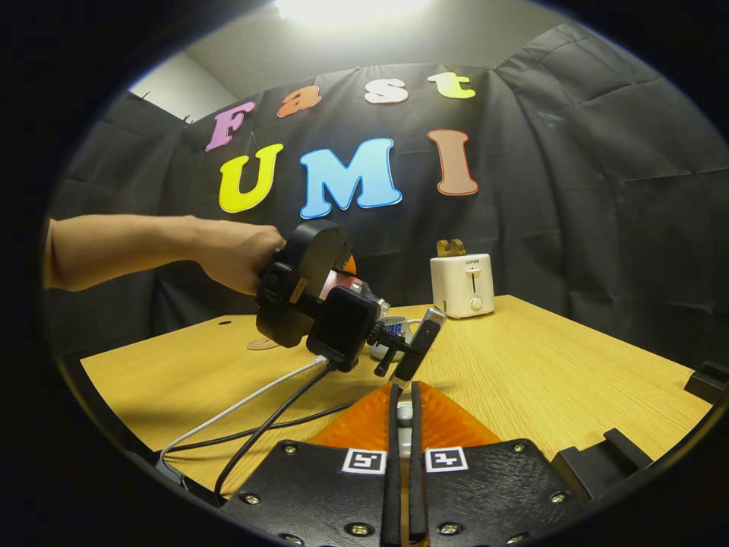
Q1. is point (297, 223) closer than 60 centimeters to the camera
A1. nope

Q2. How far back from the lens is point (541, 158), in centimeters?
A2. Around 59.6 centimeters.

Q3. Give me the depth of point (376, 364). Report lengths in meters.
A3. The camera is 0.354 meters from point (376, 364).

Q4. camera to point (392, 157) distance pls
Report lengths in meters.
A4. 0.767 meters from the camera.

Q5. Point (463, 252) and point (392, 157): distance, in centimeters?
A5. Somewhere around 47.1 centimeters.

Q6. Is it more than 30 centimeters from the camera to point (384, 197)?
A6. yep

